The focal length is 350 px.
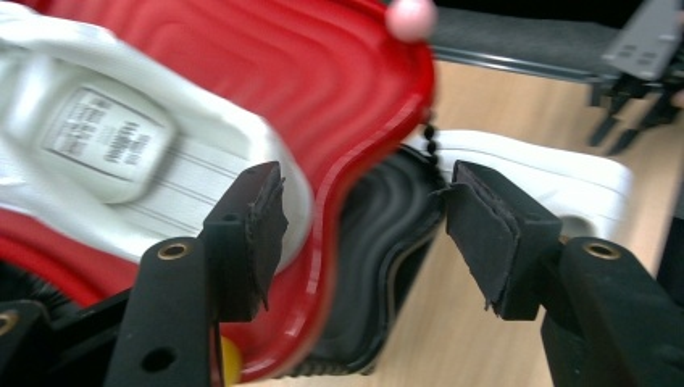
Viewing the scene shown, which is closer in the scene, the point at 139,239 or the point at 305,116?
the point at 139,239

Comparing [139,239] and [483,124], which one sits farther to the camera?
[483,124]

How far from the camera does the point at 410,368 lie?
0.453 meters

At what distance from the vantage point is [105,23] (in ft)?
0.814

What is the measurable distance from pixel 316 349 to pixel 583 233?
1.145 ft

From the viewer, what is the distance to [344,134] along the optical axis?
0.242m

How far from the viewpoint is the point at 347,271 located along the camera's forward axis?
417 mm

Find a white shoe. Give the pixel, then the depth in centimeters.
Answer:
(121, 145), 16.9 centimeters

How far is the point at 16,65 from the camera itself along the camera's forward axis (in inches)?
6.31

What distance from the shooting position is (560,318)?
0.236ft

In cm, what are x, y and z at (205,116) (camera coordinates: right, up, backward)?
(-6.6, 3.7, -16.9)

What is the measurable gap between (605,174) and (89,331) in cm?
48.9

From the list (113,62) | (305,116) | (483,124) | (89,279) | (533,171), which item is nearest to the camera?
(113,62)

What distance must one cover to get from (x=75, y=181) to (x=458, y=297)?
0.441 metres

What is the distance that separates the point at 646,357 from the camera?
4.9cm

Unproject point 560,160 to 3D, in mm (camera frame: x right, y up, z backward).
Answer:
(261, 40, -416)

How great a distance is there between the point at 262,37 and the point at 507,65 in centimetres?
58.8

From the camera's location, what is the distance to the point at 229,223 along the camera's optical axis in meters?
0.076
